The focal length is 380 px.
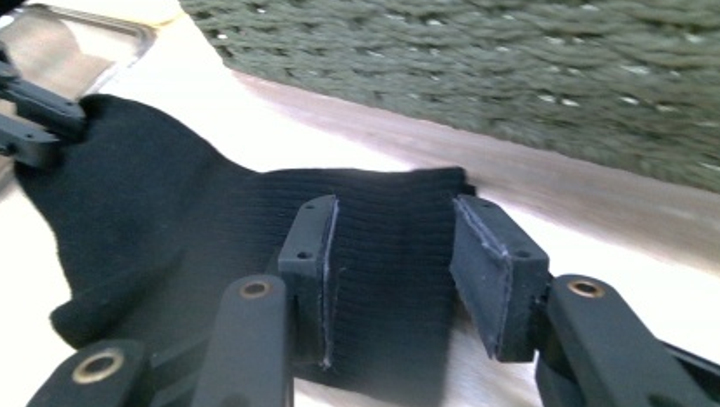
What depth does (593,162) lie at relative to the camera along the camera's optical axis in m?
0.13

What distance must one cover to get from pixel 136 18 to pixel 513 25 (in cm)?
31.5

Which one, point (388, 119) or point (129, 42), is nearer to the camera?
point (388, 119)

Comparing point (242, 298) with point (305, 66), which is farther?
point (305, 66)

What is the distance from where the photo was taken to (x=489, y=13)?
104 mm

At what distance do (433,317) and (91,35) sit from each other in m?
0.38

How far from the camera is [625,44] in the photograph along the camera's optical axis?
0.09 meters

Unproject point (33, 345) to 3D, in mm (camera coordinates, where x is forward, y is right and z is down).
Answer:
(167, -145, 63)

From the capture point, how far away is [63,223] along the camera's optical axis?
194 mm

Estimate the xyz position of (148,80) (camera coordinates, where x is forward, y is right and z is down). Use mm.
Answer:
(256, -144, -83)

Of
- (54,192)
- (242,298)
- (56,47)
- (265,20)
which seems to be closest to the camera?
(242,298)

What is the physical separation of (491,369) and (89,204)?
0.676 feet

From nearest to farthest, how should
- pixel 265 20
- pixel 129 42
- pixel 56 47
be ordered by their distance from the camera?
pixel 265 20 → pixel 129 42 → pixel 56 47

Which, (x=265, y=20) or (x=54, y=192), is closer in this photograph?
(x=265, y=20)

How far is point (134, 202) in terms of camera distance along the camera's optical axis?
18.8cm

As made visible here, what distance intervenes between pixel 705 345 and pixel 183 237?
0.18 m

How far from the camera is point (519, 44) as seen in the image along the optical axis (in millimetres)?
107

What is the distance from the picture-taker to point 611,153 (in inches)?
4.69

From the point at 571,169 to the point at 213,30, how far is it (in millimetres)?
186

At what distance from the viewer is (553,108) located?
0.12 m

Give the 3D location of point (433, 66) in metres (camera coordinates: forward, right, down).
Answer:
(0.131, 0.026, -0.048)

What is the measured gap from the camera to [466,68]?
125mm
